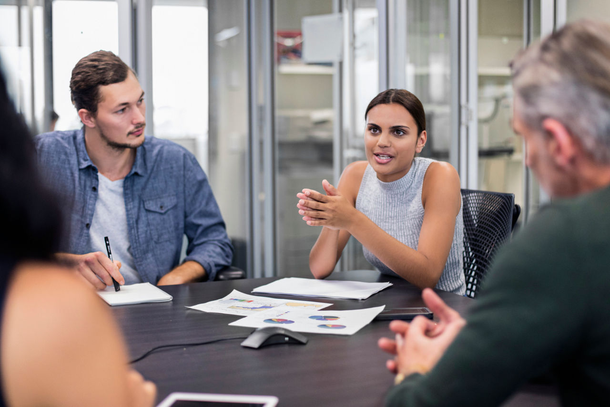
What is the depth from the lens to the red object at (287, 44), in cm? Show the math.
Edge pixels: (288, 30), (288, 60)
Physical size across the line of sight ~ 23.8 cm
Size in pixels = 60 - 30 = 30 px
Focal length ~ 520 px
Depth = focal length * physical size / size in pixels = 520 * 23.8 / 30 = 412.5 cm
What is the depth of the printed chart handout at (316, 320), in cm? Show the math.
Edge pixels: (239, 319), (371, 321)
Physical size across the line of sight ~ 32.5 cm
Size in pixels = sqrt((371 - 239)**2 + (321 - 319)**2) = 132 px
Depth = focal length * physical size / size in pixels = 520 * 32.5 / 132 = 128.0 cm
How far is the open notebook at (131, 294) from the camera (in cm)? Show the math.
Edge pixels: (102, 298), (167, 293)
Physical size across the line of sight ~ 19.9 cm
Size in pixels = sqrt((167 - 102)**2 + (298 - 293)**2) = 65 px
Depth = focal length * physical size / size in pixels = 520 * 19.9 / 65 = 159.2 cm
